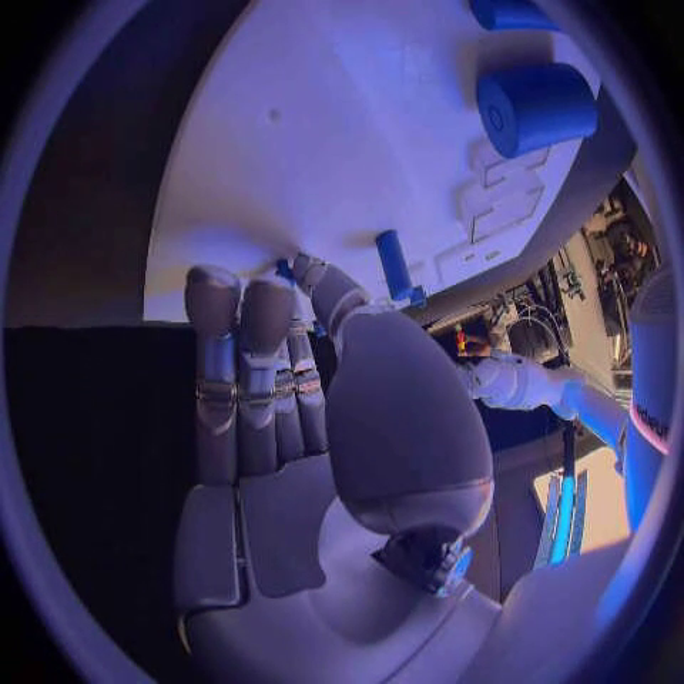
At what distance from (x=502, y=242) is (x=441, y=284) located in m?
0.116

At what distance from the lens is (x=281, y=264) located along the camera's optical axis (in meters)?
0.123

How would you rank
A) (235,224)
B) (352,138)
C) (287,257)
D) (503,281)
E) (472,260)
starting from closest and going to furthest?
(352,138)
(235,224)
(287,257)
(472,260)
(503,281)

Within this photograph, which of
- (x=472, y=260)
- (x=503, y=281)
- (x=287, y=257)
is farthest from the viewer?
(x=503, y=281)

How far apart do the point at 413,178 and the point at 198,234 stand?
12.5 centimetres

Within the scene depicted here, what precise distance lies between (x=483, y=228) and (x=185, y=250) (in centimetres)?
21.3

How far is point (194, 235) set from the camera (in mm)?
81

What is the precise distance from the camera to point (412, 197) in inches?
4.25

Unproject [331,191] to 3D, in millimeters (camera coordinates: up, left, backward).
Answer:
(63, 4, -91)

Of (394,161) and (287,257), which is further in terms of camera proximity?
(287,257)

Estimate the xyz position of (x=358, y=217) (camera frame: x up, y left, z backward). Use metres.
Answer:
(0.063, -0.013, -0.113)

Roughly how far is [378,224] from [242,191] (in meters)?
0.090

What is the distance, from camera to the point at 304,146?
6.4 centimetres

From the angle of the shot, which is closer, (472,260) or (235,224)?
(235,224)

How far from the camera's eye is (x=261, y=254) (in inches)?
4.51

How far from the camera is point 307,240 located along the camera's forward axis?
0.387ft

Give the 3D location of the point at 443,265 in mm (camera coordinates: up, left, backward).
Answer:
(76, -134, -216)

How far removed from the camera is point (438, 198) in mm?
112

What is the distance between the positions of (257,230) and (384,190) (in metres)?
0.076

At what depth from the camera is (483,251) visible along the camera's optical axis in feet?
0.634

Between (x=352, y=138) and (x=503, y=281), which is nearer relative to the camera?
(x=352, y=138)

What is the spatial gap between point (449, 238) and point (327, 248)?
12.6 centimetres

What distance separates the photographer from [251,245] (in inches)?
4.14
